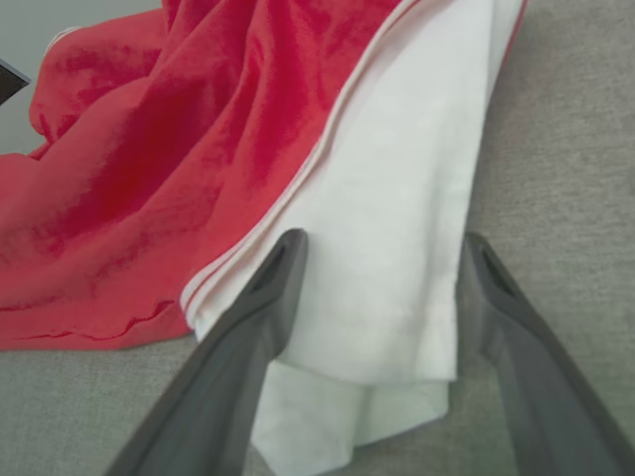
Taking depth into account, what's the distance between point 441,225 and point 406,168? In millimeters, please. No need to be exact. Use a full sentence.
Taking depth into account, point 441,225 and point 406,168 are 19 mm apart.
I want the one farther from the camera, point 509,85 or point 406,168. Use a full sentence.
Between point 406,168 and point 509,85, the one that lies farther from the camera is point 509,85.
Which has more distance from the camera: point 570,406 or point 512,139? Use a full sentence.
Comparing point 570,406 and point 512,139, the more distant object is point 512,139.
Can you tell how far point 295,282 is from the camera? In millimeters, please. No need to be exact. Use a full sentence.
In camera coordinates, point 295,282 has a depth of 95 mm.
